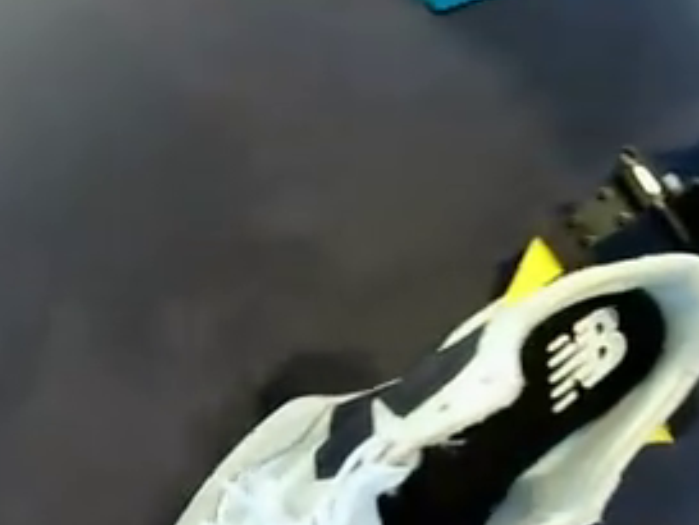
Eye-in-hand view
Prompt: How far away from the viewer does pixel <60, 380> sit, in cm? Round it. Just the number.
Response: 25

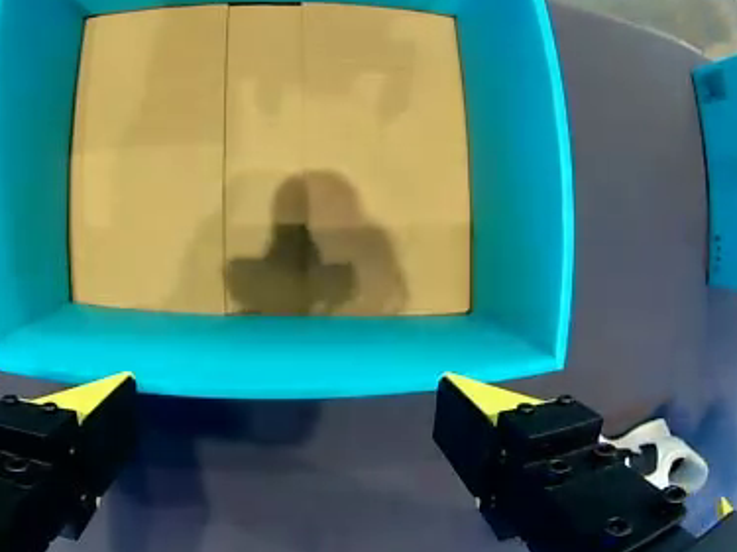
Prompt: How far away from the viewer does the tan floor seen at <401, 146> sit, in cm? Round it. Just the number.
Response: 34

